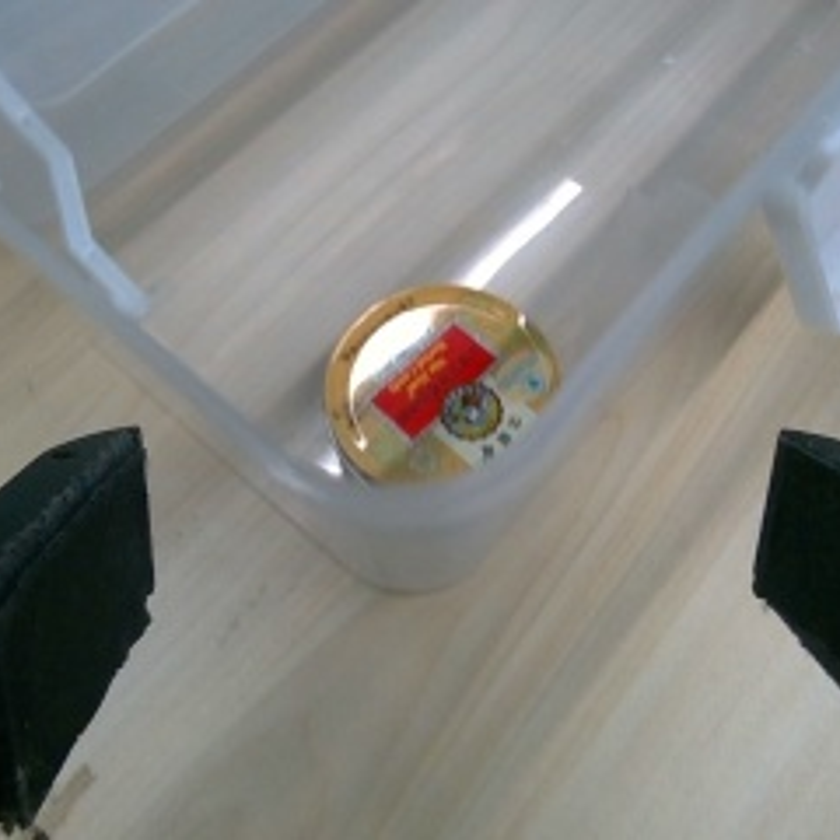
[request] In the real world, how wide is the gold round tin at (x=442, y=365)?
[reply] 71mm
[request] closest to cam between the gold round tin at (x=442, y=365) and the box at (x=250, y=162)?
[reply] The gold round tin
